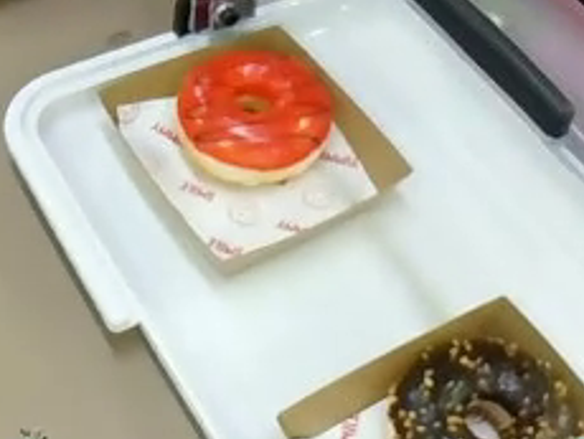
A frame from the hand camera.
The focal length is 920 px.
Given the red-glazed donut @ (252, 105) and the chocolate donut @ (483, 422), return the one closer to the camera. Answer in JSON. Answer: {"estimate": "chocolate donut"}
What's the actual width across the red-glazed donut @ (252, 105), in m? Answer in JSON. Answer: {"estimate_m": 0.087}
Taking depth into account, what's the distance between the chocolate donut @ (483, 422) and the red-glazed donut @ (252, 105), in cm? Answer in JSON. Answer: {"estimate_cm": 22.3}
